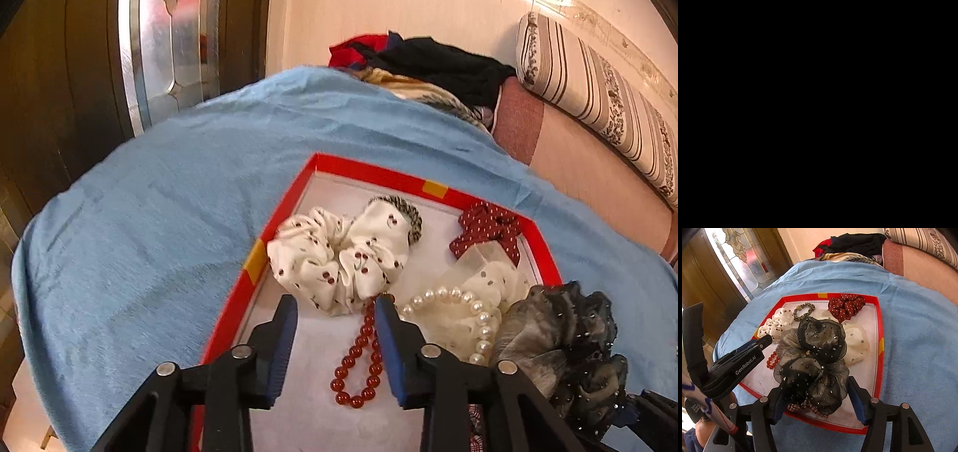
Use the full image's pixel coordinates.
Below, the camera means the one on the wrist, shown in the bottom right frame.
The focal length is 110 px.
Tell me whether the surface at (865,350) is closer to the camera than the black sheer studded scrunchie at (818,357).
Nope.
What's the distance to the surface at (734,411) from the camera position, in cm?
5.0
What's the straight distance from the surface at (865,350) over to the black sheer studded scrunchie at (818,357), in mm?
86
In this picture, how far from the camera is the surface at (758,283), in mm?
766
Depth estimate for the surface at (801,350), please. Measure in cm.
11.0
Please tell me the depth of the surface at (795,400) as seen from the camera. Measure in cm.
9.4
